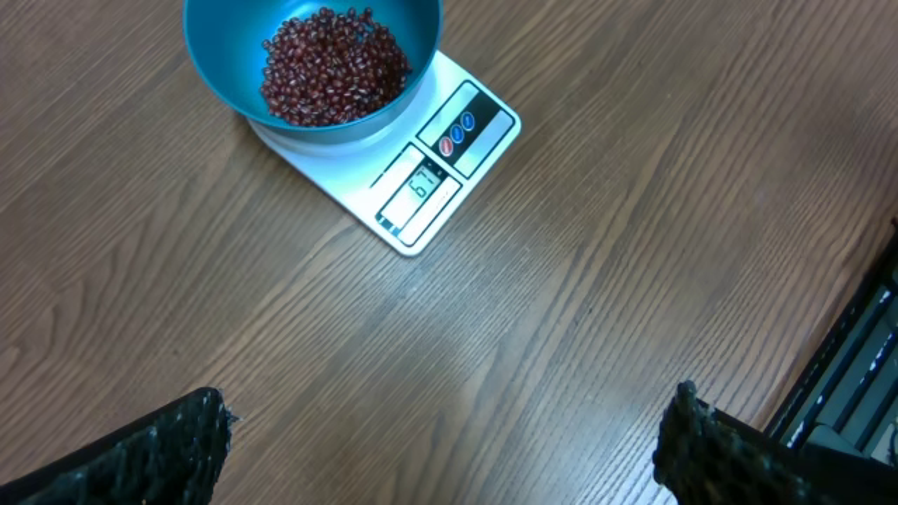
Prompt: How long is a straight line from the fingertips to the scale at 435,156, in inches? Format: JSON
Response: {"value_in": 11.7}

